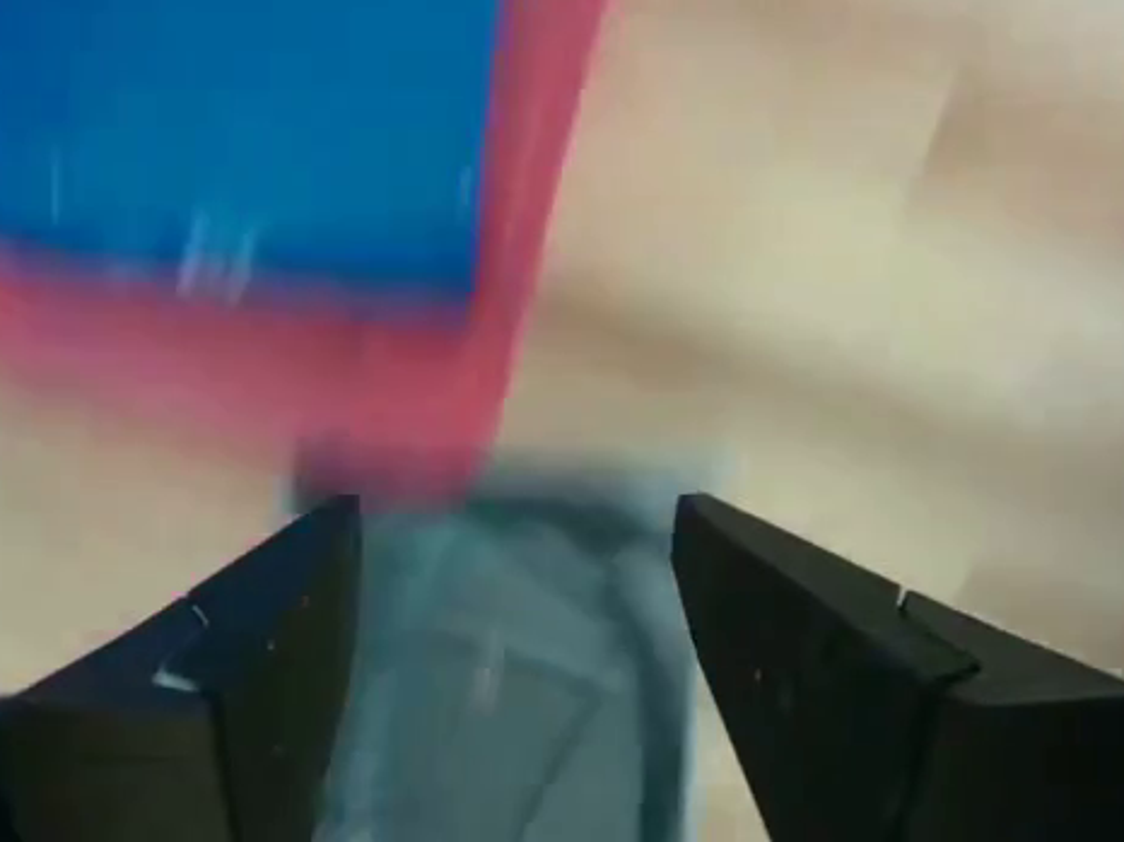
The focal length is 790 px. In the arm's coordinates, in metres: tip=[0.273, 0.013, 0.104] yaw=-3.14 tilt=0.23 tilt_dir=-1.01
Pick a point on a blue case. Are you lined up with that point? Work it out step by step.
Blue case: pixel (237, 117)
Where the gripper would land: (549, 406)
Offset right in the picture ≈ -0.079 m
Offset up in the picture ≈ 0.075 m
Picture right, in the arm's axes = (cos(yaw), sin(yaw)) = (cos(-3.14), sin(-3.14)) = (-1.000, -0.002)
Picture up, in the arm's axes = (-sin(yaw), cos(yaw)) = (0.002, -1.000)
Move = offset right * picture right + offset up * picture up = -0.079 * (-1.000, -0.002) + 0.075 * (0.002, -1.000) = (0.079, -0.075) m
Goal = tip + move = (0.273, 0.013) + (0.079, -0.075) = (0.352, -0.062) m
Length of the move = sqrt(0.079^2 + (-0.075)^2) = 0.109 m
Lined up (within 0.02 m)? 0.109 >= 0.02, so no
